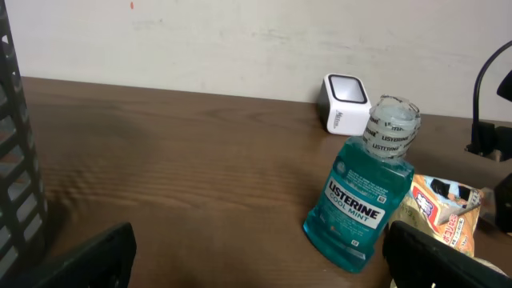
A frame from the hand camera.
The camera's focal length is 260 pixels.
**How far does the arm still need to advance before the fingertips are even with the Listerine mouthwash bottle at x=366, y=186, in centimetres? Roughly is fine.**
11

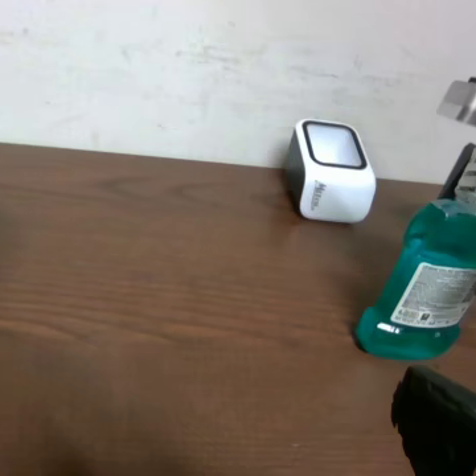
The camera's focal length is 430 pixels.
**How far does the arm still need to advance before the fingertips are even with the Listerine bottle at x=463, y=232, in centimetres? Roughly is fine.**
18

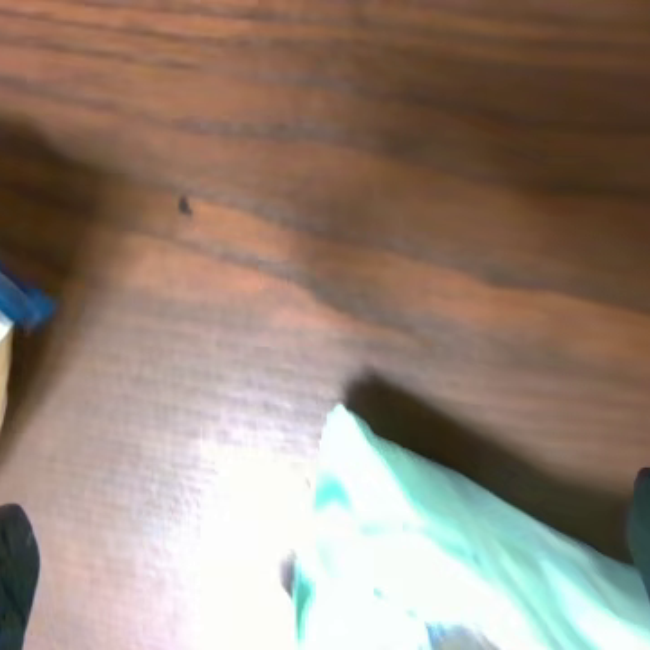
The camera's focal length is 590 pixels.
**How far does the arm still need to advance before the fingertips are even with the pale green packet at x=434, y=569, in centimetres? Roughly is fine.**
4

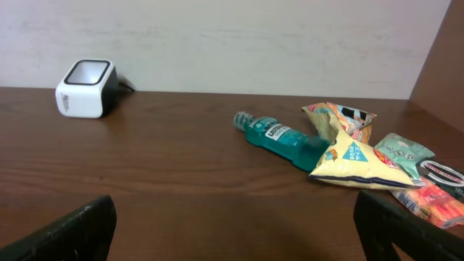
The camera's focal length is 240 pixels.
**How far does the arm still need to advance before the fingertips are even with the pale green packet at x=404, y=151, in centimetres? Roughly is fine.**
26

